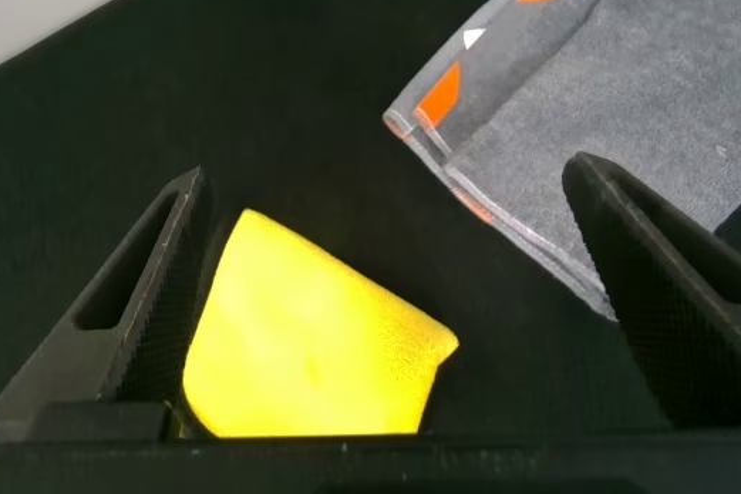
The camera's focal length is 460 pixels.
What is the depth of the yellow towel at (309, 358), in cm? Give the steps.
Real size: about 12.6 cm
Opposite edges: (205, 309), (421, 411)
Size in pixels = sqrt((421 - 205)^2 + (411 - 309)^2) = 239 px
Depth = focal length * real size / size in pixels = 460 * 12.6 / 239 = 24.3 cm
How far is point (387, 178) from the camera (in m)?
0.302
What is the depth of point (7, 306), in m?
0.286
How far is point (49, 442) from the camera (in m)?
0.063
